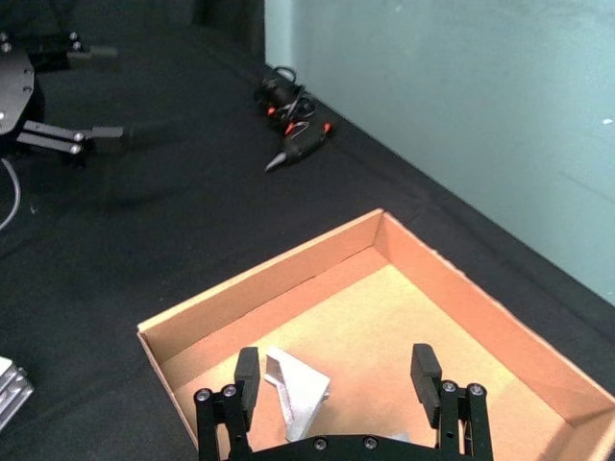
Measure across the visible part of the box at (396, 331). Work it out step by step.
Actual span ≈ 24.5 cm
Edge pixels: (152, 317), (545, 341)
Span in pixels = √((545 − 152)² + (341 − 317)²) = 394 px
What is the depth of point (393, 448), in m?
0.103
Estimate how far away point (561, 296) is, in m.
0.320
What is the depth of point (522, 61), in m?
0.552
